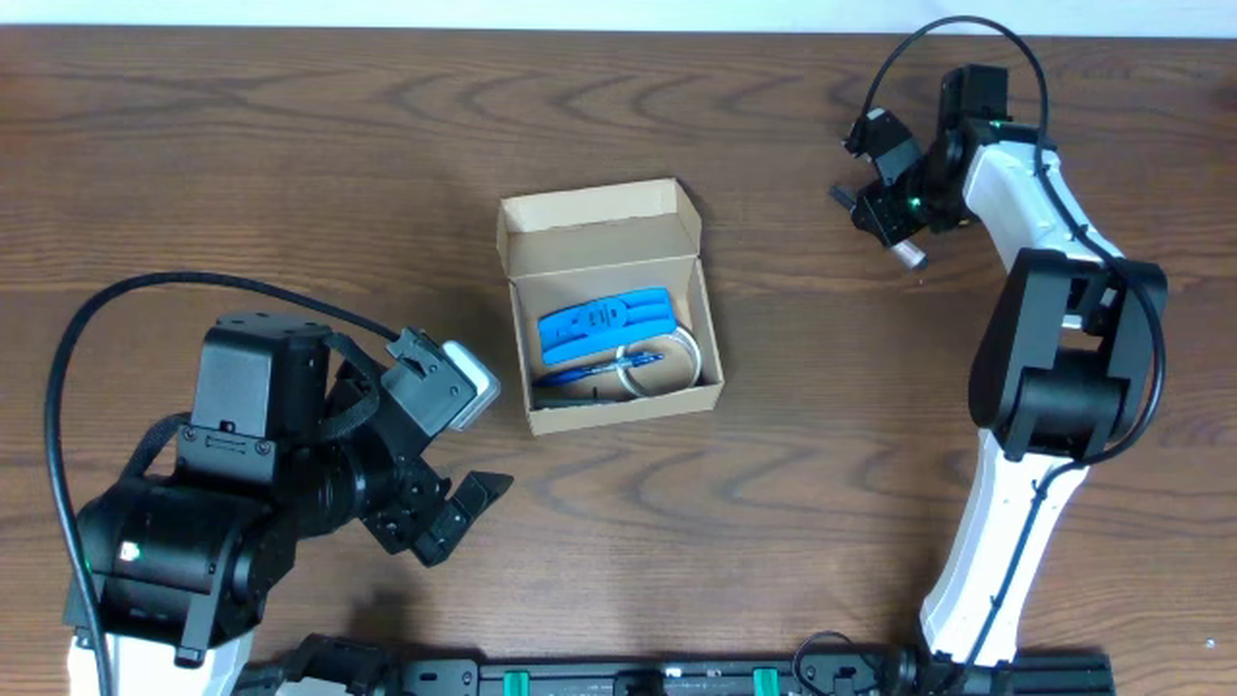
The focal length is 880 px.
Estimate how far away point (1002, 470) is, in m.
0.606
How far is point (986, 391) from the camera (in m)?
0.605
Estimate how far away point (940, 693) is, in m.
0.691
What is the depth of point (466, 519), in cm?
55.4
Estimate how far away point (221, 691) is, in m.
0.414
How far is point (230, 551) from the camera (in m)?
0.389
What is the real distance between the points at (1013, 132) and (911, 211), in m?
0.159
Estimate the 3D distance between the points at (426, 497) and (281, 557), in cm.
11.5
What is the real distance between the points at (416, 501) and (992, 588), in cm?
42.1
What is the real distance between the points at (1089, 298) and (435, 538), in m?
0.460
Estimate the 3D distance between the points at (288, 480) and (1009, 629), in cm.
52.9
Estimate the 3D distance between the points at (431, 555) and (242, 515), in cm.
18.2
